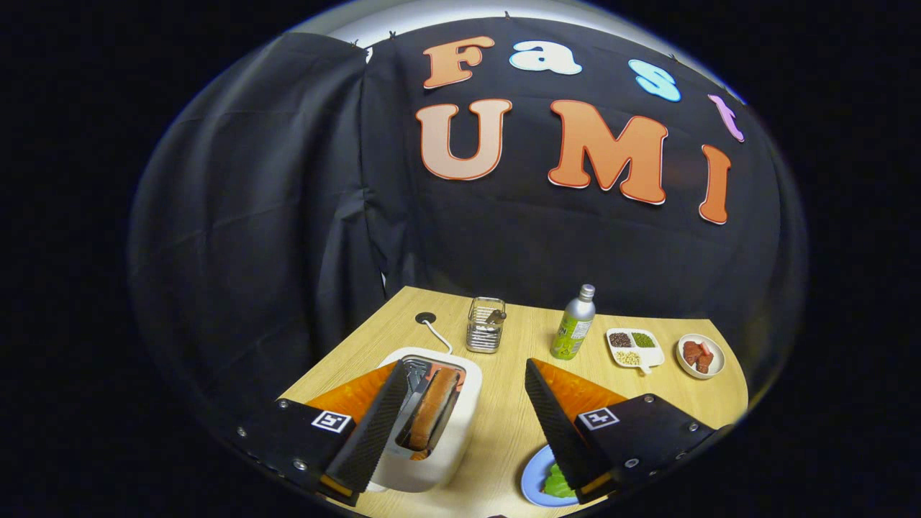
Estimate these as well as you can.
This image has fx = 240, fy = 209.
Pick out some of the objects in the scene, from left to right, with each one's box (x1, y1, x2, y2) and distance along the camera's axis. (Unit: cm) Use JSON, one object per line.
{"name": "orange letter", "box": [416, 99, 512, 180], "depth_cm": 65.9}
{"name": "metal wire basket", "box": [466, 297, 506, 353], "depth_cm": 48.2}
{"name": "orange letter", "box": [548, 100, 668, 204], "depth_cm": 41.9}
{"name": "green silver bottle", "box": [550, 284, 596, 360], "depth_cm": 38.6}
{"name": "white divided plate", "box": [605, 328, 665, 374], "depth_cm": 38.9}

